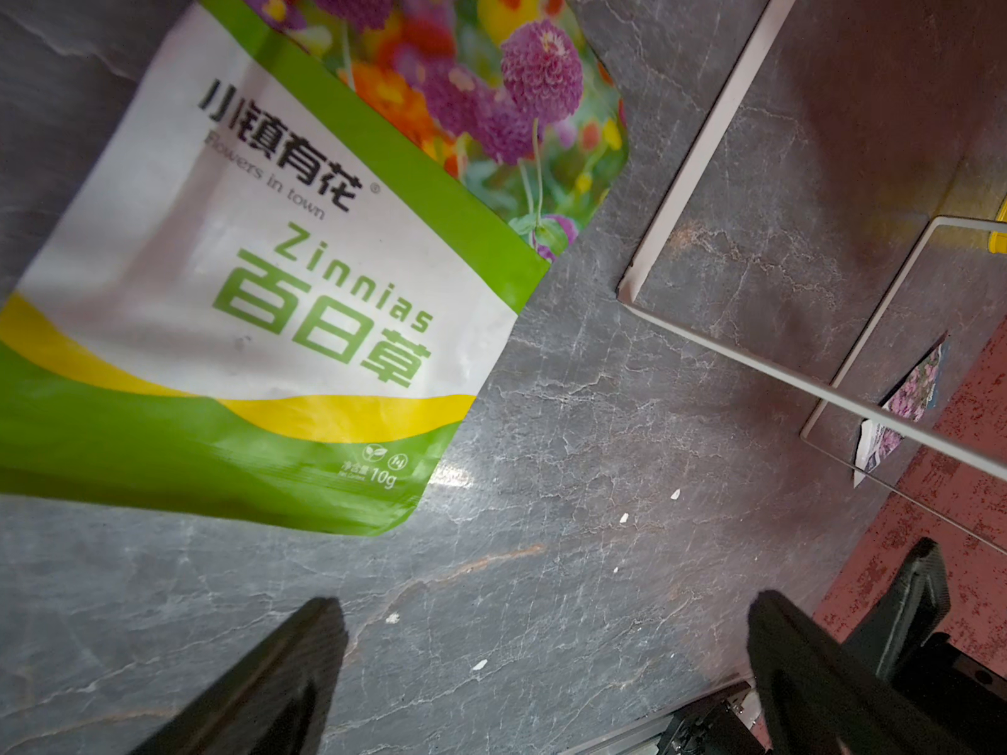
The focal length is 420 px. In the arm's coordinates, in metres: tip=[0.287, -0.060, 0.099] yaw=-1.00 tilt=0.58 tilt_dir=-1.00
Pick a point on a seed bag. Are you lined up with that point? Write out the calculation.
Seed bag: at (240, 352)
Going straight down, the gripper lands at: (423, 431)
Offset right in the image ≈ -0.046 m
Offset up in the image ≈ 0.041 m
Image right, in the arm's axes = (cos(yaw), sin(yaw)) = (cos(-1.00), sin(-1.00)) = (0.540, -0.841)
Image up, in the arm's axes = (-sin(yaw), cos(yaw)) = (0.841, 0.540)
Move = offset right × image right + offset up × image up = -0.046 × (0.540, -0.841) + 0.041 × (0.841, 0.540) = (0.010, 0.061) m
New position = tip + move = (0.287, -0.060) + (0.010, 0.061) = (0.297, 0.001) m
Distance to move = √(0.010² + 0.061²) = 0.062 m
Lined up (within 0.02 m)? 0.062 ≥ 0.02, so no
